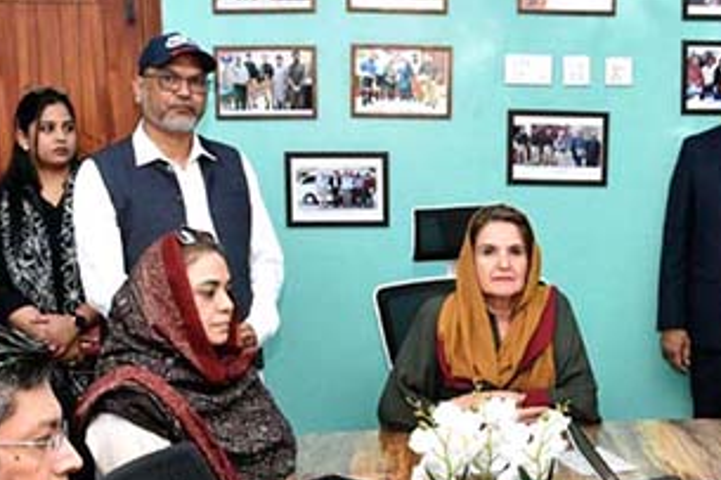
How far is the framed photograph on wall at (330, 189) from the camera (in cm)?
530.5
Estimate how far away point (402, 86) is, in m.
5.27
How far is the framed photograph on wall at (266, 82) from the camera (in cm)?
520.3
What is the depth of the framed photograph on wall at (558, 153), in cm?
535.5
